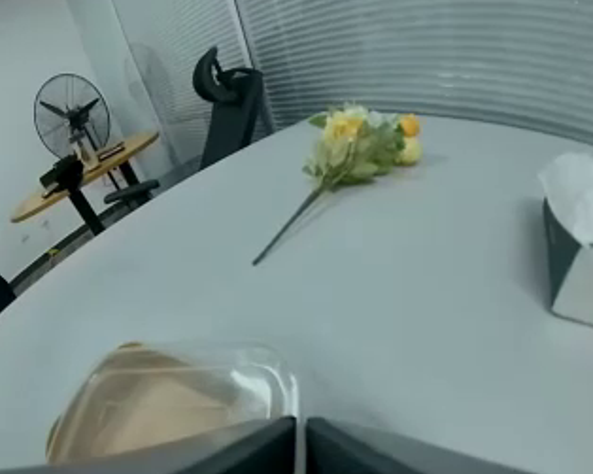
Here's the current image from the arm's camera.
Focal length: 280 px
Query: is the fan at pixel column 76, row 104 nearer to camera compared to the yellow flower sprig at pixel column 357, row 144
Return a boolean.
Result: false
Query: is the surface at column 197, row 25 nearer to camera compared to the surface at column 159, row 248
Return a boolean.
Result: false
Query: is the surface at column 95, row 46 nearer to camera compared to the surface at column 146, row 82
Return a boolean.
Result: false
Query: is the surface at column 220, row 259 nearer to camera compared to the surface at column 369, row 104
Return a boolean.
Result: true
Query: distance camera the surface at column 267, row 237
Result: The range from the camera to the surface at column 267, row 237 is 354 mm.
